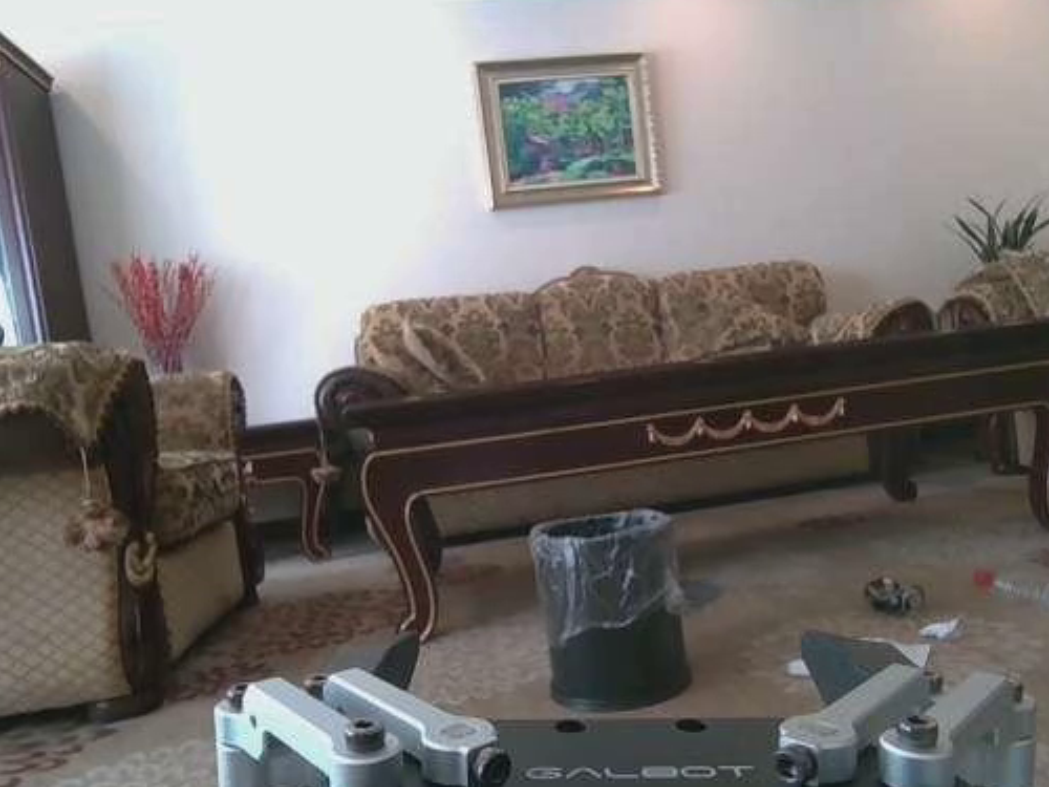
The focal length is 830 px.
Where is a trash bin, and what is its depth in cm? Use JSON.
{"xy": [605, 571], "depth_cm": 119.6}
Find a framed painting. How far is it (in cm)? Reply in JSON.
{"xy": [569, 122], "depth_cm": 372.5}
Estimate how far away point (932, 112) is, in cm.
396.8
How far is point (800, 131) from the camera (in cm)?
388.2
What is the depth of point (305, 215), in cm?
358.3
